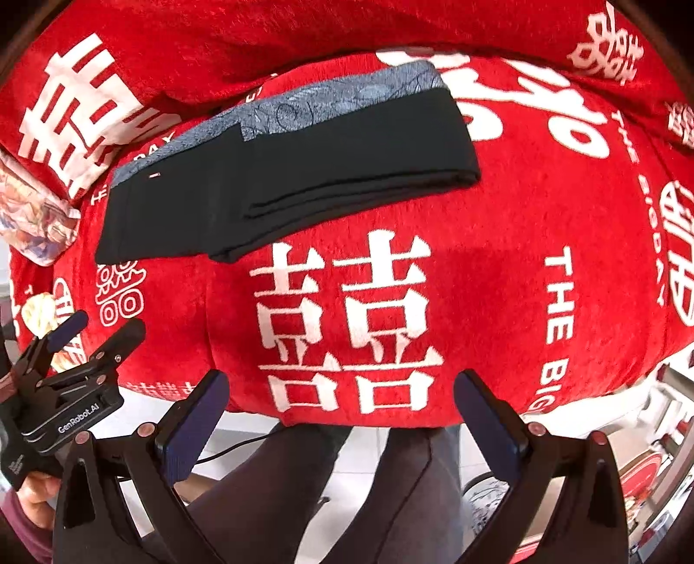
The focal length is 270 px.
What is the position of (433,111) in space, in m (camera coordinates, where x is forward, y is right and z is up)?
(0.205, 0.090, 0.182)

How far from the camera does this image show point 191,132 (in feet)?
0.943

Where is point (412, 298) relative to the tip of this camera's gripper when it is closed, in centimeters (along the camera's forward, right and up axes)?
(13.3, 7.0, 3.4)

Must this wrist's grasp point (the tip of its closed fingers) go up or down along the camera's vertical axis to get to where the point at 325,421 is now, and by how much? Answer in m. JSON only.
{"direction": "down", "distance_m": 0.130}

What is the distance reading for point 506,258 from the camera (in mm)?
237

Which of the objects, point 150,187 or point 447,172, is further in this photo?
point 150,187

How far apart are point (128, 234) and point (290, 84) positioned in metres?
0.340

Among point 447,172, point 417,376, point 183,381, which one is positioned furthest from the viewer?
point 183,381

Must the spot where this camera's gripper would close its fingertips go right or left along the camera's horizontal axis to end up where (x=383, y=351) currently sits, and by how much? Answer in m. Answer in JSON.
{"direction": "right", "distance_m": 0.043}

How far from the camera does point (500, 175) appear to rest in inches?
9.10

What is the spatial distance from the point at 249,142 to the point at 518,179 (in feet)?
1.006

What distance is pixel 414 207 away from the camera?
254mm

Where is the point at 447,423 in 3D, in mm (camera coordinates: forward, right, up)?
(297, 136, -163)

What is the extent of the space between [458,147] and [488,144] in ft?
0.235

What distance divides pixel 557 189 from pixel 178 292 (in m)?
0.525

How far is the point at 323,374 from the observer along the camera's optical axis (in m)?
0.296

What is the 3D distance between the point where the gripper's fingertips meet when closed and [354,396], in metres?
0.188

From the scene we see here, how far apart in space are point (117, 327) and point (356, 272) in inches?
17.91

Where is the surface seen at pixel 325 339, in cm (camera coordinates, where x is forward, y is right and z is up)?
(28.6, -1.7, -4.6)

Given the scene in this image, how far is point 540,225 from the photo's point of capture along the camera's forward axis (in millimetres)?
225

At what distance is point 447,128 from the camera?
20.3 centimetres

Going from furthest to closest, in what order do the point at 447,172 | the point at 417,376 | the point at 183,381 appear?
the point at 183,381
the point at 417,376
the point at 447,172

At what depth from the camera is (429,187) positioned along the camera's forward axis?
0.237m

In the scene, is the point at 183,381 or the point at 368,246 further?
the point at 183,381

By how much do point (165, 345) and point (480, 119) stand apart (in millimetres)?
545

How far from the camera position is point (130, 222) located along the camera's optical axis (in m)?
0.318

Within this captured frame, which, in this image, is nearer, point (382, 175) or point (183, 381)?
point (382, 175)
